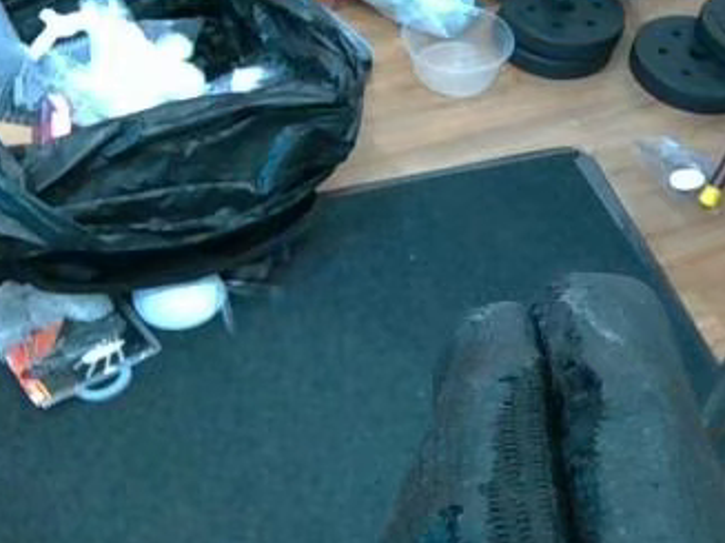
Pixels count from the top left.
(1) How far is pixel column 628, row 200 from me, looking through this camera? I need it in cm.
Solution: 109.8
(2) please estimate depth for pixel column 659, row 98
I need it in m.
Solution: 1.211
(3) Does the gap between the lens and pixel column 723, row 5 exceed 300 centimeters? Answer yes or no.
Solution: No
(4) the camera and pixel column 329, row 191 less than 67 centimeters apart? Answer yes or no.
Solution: No
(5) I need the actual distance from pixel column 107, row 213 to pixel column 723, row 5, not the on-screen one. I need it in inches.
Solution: 36.0
